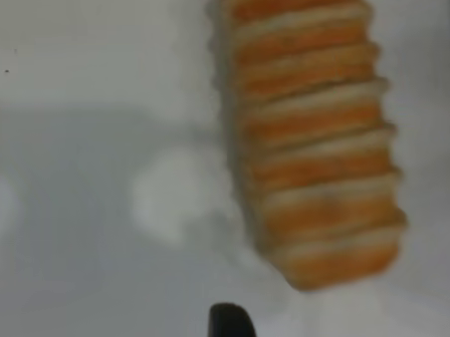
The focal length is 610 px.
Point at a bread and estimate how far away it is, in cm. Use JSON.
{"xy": [318, 176], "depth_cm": 24.7}
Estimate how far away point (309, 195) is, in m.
0.247
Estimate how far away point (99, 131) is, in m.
0.278
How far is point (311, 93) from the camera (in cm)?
24.7
